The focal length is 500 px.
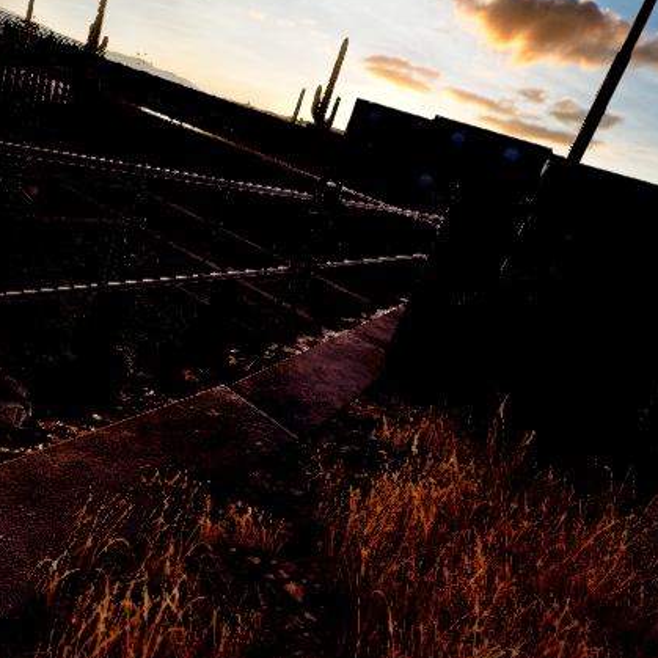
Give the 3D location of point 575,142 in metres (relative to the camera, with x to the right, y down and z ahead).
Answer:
(5.86, -4.54, 12.20)

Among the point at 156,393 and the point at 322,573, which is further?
the point at 156,393

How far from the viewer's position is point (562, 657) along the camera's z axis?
2.08 m

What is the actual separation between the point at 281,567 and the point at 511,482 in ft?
6.39

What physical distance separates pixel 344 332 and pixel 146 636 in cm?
361

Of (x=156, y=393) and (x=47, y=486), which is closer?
(x=47, y=486)

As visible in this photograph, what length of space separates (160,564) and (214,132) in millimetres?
31808

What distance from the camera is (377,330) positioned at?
5.45 meters

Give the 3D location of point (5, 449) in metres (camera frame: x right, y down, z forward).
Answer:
(-1.39, 0.51, 2.10)

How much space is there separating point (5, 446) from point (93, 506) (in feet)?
1.71

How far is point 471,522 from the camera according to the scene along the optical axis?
2.85m

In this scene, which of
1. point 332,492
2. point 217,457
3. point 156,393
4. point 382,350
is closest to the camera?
point 217,457

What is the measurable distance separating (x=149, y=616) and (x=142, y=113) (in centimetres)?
3281

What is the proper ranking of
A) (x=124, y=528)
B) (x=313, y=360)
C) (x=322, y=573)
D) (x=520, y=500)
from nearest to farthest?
1. (x=124, y=528)
2. (x=322, y=573)
3. (x=520, y=500)
4. (x=313, y=360)

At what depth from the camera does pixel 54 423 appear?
2.38m

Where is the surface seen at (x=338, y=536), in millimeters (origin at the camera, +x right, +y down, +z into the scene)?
(31, 958, 2490)

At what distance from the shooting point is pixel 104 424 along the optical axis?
8.28 feet

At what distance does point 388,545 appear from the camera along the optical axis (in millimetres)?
2353

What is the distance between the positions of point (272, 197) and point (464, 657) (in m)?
26.0

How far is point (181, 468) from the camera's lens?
2378 millimetres

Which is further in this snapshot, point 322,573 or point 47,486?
point 322,573

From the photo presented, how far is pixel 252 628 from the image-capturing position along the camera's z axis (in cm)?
181

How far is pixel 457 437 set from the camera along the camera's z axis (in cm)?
366
